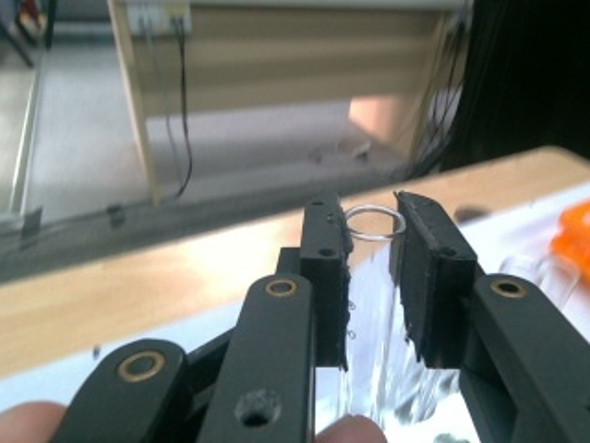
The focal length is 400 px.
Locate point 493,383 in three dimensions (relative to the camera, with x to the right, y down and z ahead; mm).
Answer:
(36, 29, 69)

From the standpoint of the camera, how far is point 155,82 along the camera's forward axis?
4.243 ft

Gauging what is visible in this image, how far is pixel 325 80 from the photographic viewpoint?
5.001 ft

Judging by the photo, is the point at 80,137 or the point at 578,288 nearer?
the point at 578,288

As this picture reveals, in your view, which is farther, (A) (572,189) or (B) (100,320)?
(A) (572,189)

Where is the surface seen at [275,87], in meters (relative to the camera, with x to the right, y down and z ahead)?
(-0.067, -0.486, 1.465)

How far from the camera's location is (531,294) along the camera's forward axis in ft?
0.220

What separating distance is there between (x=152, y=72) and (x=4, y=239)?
2.422ft

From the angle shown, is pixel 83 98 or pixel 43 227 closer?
pixel 43 227

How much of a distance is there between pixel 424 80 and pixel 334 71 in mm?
420

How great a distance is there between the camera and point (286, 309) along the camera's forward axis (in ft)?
0.222

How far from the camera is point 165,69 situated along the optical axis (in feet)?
4.192

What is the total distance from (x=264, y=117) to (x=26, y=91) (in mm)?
1415

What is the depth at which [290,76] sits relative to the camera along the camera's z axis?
1464 millimetres

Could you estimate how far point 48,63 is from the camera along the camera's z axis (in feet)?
9.567

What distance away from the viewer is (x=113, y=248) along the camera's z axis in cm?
136.0

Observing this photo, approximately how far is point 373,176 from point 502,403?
1767 mm

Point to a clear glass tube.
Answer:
(371, 277)
